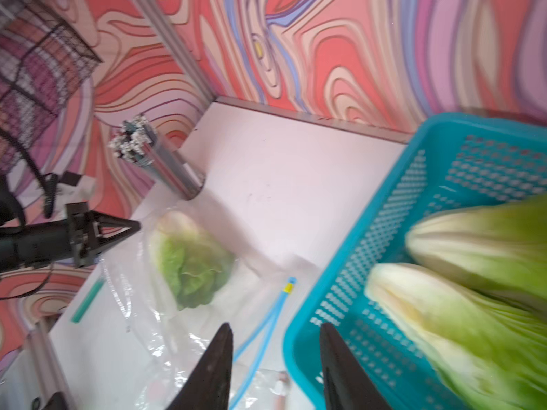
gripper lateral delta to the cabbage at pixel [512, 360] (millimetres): 192 right
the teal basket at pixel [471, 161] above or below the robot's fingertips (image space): above
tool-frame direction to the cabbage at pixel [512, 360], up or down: down
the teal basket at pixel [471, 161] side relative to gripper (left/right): right
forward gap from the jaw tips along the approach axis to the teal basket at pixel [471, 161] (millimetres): 238
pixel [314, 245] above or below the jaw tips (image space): above
